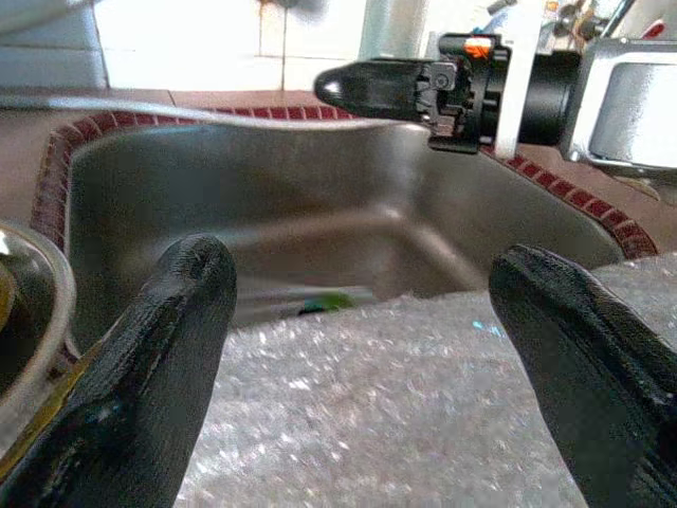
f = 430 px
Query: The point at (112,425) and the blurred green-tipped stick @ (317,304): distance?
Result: 0.407 meters.
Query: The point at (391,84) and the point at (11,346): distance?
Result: 0.194 meters.
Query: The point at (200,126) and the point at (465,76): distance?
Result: 0.291 meters.
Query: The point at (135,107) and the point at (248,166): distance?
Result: 0.117 meters.
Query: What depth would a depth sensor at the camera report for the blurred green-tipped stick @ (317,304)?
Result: 0.461 meters.
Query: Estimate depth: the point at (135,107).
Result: 0.388 meters.
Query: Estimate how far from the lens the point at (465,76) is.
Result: 0.198 meters.
